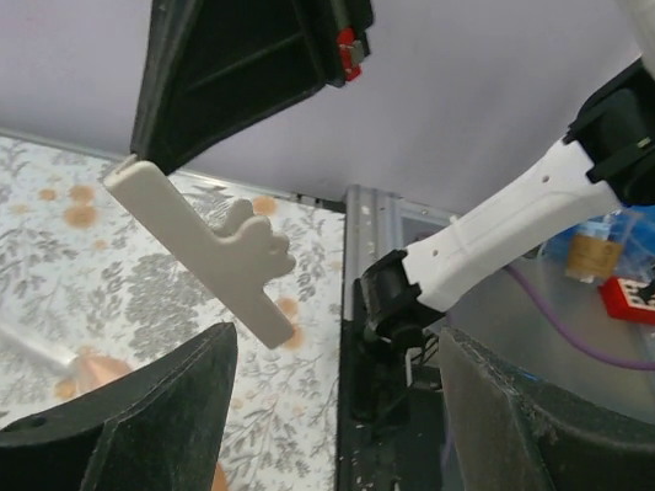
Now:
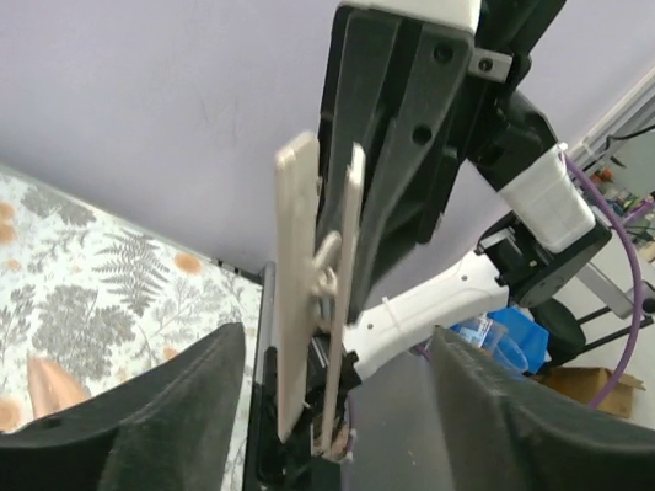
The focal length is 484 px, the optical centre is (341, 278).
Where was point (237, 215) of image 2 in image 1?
[304, 145]
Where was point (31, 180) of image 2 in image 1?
[105, 155]
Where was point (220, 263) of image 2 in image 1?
[299, 198]
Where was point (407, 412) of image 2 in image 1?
[520, 326]
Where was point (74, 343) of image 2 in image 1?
[162, 311]
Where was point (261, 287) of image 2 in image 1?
[343, 215]
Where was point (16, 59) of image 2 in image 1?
[53, 40]
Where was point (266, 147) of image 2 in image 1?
hidden
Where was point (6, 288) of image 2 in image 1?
[97, 268]
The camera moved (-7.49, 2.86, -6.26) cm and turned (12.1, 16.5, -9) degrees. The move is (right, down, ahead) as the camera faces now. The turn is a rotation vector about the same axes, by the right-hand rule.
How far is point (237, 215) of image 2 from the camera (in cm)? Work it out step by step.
In image 1: (304, 145)
Lens distortion: small
Corrected for the turn = (304, 145) rotated by (-12.1, -16.5, 9) degrees = (175, 231)
Disparity in x = 175 − 237 = -62 px
Pixels from centre = 175 − 341 = -166 px
Depth = (focal length × move right − pixels from centre × move ahead) / disparity = (484 × (-7.49) − (-166) × (-6.26)) / (-62) = (-3625.16 − 1039.16) / (-62) = -4664.32 / (-62) = 75.2 cm
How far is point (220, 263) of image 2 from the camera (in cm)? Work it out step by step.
In image 1: (299, 198)
Lens distortion: small
Corrected for the turn = (299, 198) rotated by (-12.1, -16.5, 9) degrees = (158, 282)
Disparity in x = 158 − 220 = -62 px
Pixels from centre = 158 − 341 = -183 px
Depth = (focal length × move right − pixels from centre × move ahead) / disparity = (484 × (-7.49) − (-183) × (-6.26)) / (-62) = (-3625.16 − 1145.58) / (-62) = -4770.74 / (-62) = 76.9 cm
